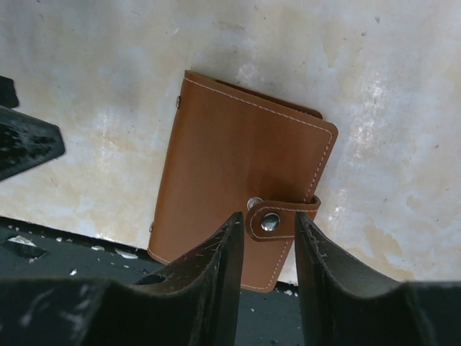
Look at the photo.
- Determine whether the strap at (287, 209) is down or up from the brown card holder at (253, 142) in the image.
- Down
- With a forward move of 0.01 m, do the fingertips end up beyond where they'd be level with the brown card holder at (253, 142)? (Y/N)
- N
